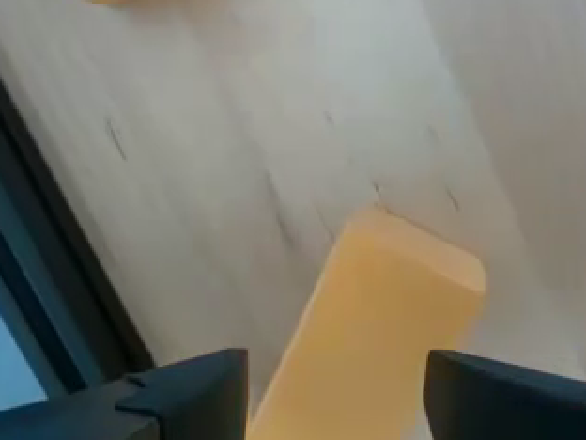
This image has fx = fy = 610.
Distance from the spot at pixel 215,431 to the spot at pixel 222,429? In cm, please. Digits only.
0.5
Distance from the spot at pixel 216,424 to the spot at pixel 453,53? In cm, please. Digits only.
9.6
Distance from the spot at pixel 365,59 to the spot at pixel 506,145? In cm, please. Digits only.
3.7
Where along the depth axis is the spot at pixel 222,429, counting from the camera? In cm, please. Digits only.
8.4
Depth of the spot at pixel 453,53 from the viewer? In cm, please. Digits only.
13.7
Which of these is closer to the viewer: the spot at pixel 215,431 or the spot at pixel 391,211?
spot at pixel 215,431
